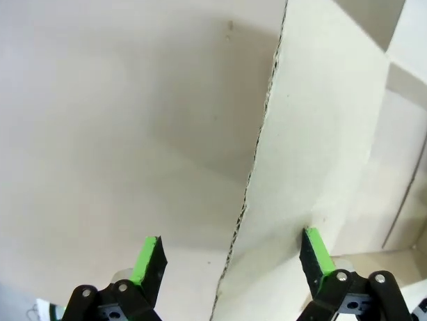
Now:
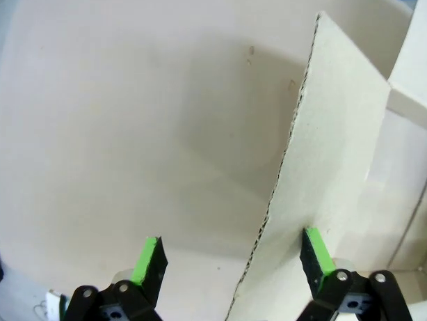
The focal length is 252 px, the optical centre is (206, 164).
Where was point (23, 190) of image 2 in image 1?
out of view
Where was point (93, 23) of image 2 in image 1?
[56, 10]
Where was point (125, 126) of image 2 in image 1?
[96, 118]
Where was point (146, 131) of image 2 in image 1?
[119, 123]
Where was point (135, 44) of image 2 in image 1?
[102, 29]
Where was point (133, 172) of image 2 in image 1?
[109, 168]
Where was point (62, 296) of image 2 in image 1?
[51, 303]
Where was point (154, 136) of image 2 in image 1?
[129, 127]
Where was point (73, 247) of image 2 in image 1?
[55, 253]
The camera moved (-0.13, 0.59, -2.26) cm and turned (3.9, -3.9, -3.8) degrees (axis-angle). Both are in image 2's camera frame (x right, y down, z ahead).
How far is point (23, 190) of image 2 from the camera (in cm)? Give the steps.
In image 1: out of view, so can't triangulate
Depth ≈ 25.3 cm
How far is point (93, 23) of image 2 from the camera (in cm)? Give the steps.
In image 1: (56, 10)
Lens distortion: too large to triangulate
Depth ≈ 22.9 cm
